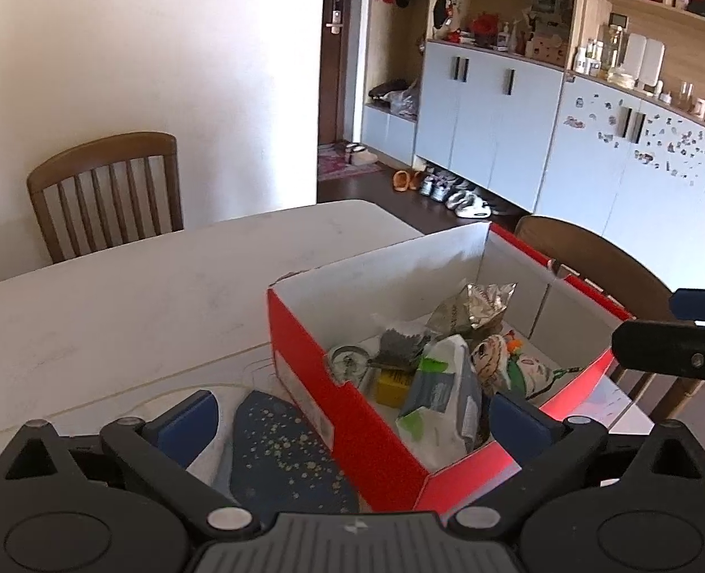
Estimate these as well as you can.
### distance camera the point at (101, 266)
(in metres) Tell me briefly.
Its depth is about 0.536m.

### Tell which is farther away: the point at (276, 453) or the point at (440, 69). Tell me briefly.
The farther one is the point at (440, 69).

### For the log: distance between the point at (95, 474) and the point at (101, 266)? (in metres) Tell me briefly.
Around 0.553m.

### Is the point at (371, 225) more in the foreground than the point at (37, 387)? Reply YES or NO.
NO

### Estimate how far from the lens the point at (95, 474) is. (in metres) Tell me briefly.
The point at (95, 474) sits about 0.079m away.

